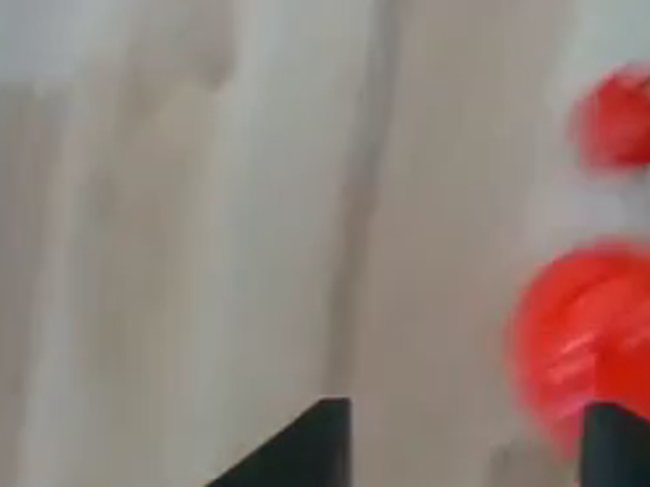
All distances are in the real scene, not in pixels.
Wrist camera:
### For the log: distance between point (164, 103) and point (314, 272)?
About 0.060 m.

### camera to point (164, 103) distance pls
About 0.234 m.

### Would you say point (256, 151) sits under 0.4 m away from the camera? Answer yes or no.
Yes.

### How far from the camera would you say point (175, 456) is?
About 0.239 m.

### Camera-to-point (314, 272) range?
About 0.232 m.

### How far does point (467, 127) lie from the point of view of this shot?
About 0.226 m.

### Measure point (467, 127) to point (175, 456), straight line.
About 0.121 m.

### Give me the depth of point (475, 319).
About 0.229 m.

